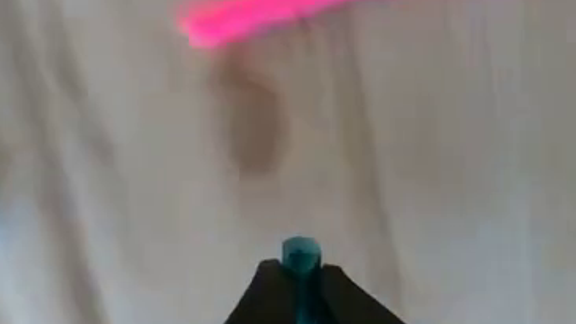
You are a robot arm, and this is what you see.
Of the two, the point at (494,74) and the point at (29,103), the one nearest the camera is the point at (494,74).
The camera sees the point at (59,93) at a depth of 14 centimeters.
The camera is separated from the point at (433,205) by 12 centimeters.
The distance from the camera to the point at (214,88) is 13 centimeters.
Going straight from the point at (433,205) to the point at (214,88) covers 6 centimeters.
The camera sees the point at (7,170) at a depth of 15 centimeters.
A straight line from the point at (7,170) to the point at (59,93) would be 3 centimeters long.
